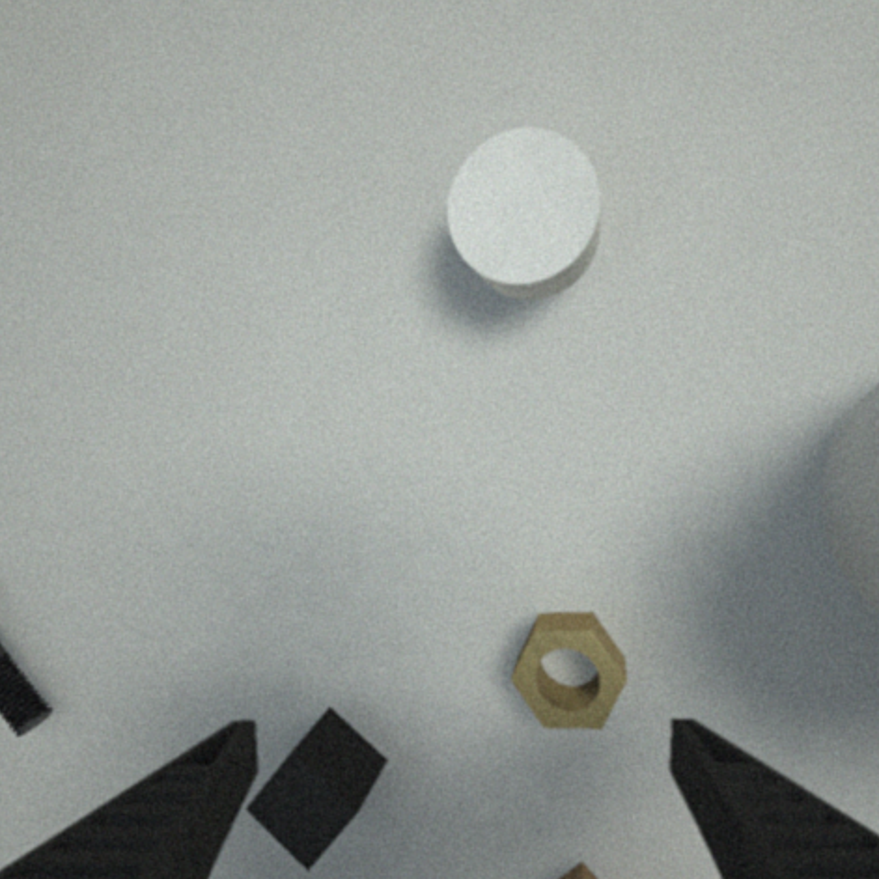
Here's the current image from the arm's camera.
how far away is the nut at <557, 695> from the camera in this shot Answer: 6.3 inches
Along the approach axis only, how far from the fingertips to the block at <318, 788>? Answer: 1.5 inches
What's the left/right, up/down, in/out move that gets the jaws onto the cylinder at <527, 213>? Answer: 0.6 inches to the right, then 4.2 inches up, then 1.5 inches forward
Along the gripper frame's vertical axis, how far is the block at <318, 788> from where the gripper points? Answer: 1.6 inches down
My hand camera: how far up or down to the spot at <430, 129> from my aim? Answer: 5.3 inches up
